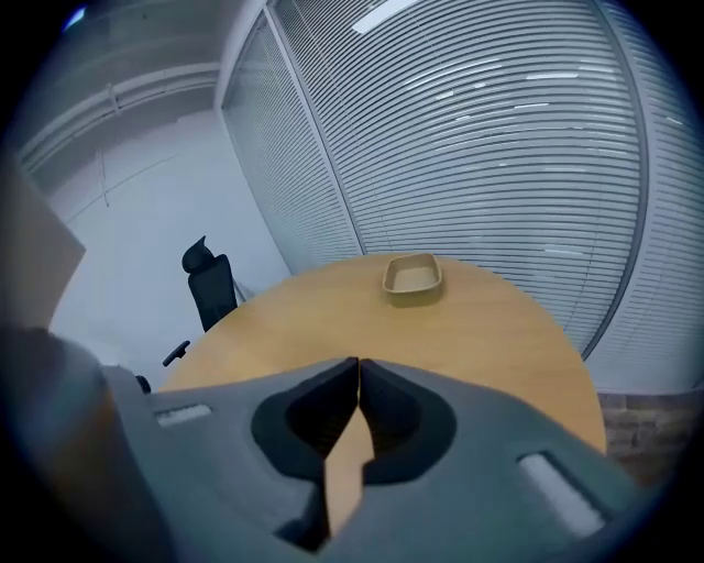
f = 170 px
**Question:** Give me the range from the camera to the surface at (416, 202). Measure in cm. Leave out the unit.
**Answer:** 56.3

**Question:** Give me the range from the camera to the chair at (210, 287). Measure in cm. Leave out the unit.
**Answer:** 89.1

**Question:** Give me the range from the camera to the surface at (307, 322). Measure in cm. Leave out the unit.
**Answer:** 42.1

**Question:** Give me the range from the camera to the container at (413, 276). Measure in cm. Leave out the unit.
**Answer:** 43.9

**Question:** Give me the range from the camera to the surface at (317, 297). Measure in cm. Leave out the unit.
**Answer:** 52.7

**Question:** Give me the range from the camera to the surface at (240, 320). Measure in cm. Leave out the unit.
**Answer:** 57.1

